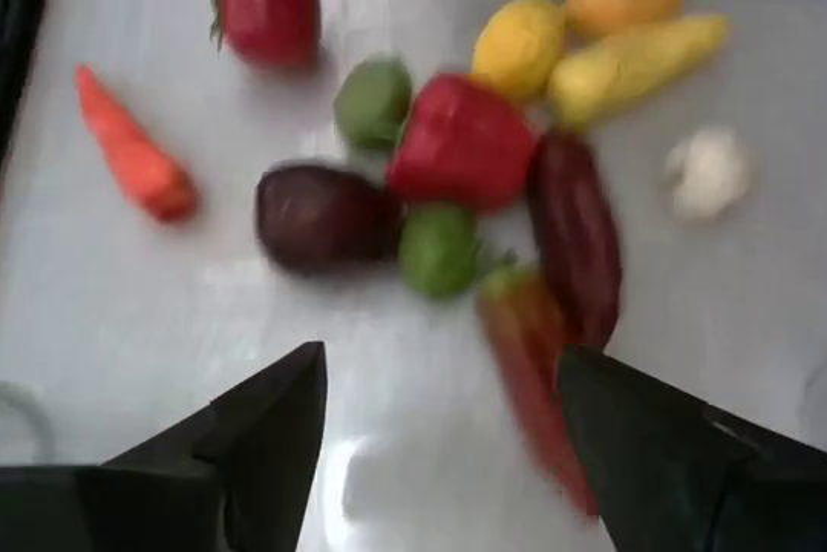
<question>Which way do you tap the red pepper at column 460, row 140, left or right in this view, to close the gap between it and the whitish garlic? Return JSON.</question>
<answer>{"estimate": "right"}</answer>
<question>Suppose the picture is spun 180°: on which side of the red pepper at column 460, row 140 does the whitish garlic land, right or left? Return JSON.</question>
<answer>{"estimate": "left"}</answer>
